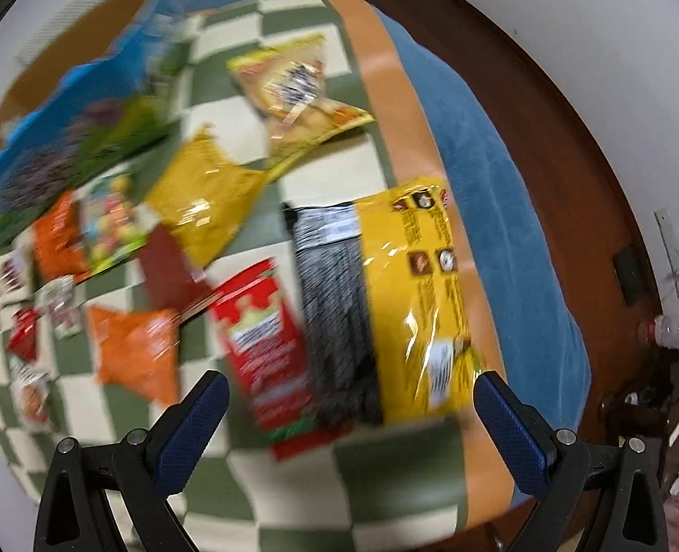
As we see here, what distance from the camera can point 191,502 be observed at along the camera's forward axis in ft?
0.581

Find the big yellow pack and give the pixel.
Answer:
(419,299)

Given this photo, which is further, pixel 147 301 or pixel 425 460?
pixel 147 301

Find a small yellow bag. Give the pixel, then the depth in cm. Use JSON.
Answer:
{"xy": [206, 203], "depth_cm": 22.4}

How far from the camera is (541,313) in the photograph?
214 mm

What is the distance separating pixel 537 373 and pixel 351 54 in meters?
0.364

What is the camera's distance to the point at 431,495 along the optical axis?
16.9 cm

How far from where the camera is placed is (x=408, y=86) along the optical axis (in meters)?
0.240

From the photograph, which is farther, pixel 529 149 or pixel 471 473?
pixel 529 149

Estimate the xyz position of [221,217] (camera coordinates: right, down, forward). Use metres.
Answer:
(-0.096, -0.048, 0.222)

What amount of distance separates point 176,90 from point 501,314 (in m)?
0.406

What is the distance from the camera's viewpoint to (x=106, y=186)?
0.765ft

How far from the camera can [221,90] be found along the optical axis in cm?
24.6

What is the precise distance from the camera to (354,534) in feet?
0.540

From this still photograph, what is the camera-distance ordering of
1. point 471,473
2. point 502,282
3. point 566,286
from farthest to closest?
1. point 566,286
2. point 502,282
3. point 471,473

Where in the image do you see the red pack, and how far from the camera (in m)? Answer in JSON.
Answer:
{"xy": [267, 346], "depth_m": 0.199}

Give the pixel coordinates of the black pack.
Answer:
(337, 308)

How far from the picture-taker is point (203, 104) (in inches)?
9.64

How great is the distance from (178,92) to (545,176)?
136.9 cm

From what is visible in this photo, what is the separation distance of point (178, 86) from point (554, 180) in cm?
141.0

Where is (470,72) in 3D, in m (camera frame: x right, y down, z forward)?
(0.655, -1.055, 1.132)
